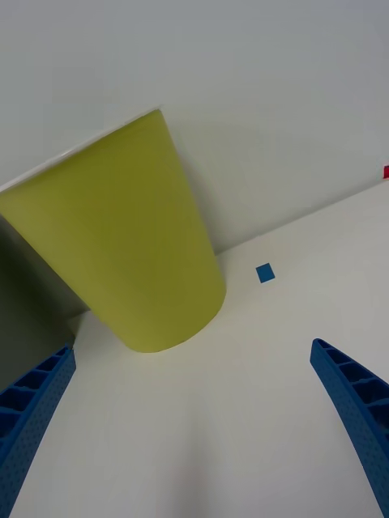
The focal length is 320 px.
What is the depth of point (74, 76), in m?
0.378
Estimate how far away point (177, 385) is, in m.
0.312
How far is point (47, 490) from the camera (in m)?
0.275
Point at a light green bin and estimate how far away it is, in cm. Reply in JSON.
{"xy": [130, 244], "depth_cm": 29.4}
